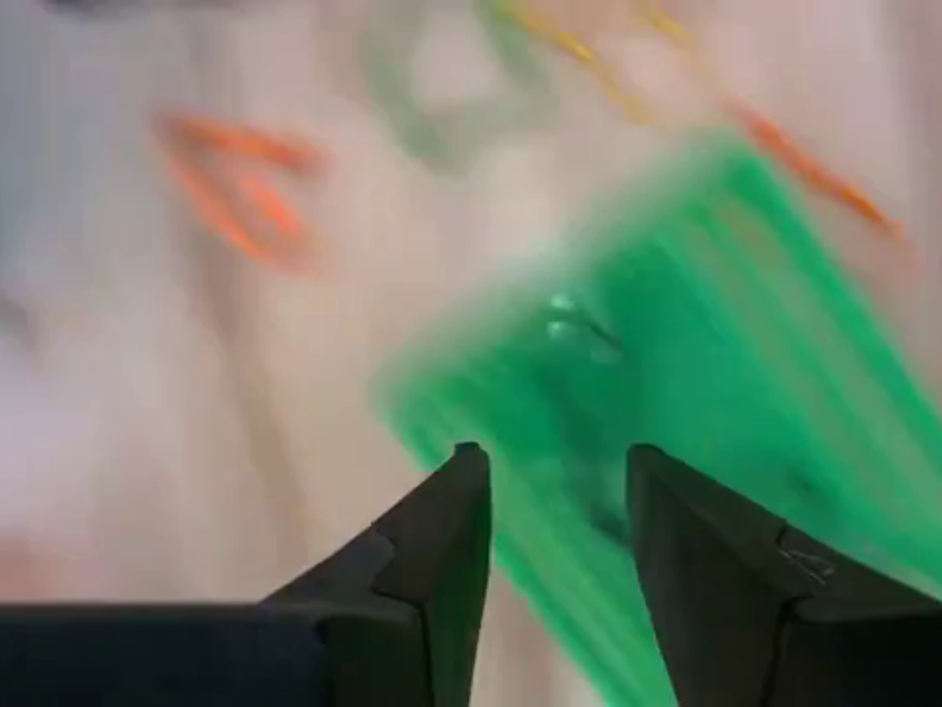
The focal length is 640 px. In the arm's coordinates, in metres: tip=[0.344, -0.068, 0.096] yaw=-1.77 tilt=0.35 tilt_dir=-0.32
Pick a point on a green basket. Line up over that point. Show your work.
Green basket: pixel (689, 342)
Spot straight below the gripper: (521, 417)
Offset right in the picture: about 0.057 m
Offset up in the picture: about 0.025 m
Picture right, in the arm's axes = (cos(yaw), sin(yaw)) = (cos(-1.77), sin(-1.77)) = (-0.198, -0.980)
Picture up, in the arm's axes = (-sin(yaw), cos(yaw)) = (0.980, -0.198)
Move = offset right * picture right + offset up * picture up = 0.057 * (-0.198, -0.980) + 0.025 * (0.980, -0.198) = (0.013, -0.061) m
Target = tip + move = (0.344, -0.068) + (0.013, -0.061) = (0.357, -0.129) m
Distance to move = sqrt(0.013^2 + (-0.061)^2) = 0.062 m
Lined up before the move (within 0.02 m)? 0.062 >= 0.02, so no
